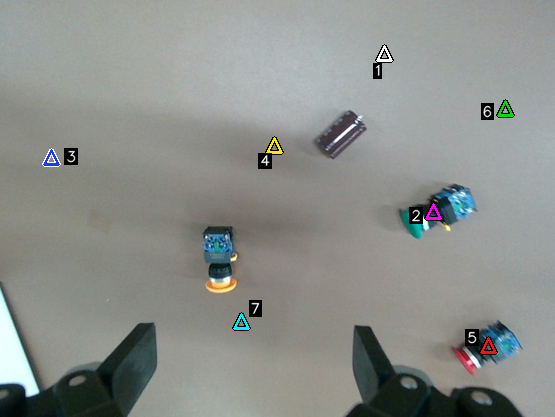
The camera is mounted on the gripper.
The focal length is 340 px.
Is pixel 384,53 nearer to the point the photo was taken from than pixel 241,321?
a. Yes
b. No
a
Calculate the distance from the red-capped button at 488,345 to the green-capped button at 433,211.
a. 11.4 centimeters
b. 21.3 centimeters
b
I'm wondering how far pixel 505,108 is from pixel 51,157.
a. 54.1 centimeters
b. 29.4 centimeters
a
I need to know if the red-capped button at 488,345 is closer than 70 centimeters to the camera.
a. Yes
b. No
a
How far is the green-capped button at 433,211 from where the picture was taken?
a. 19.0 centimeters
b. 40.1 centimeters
b
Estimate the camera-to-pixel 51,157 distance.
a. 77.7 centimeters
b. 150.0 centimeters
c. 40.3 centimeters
c
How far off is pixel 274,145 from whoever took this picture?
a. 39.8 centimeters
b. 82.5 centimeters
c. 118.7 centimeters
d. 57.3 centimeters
a
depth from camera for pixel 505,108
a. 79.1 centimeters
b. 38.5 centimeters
b
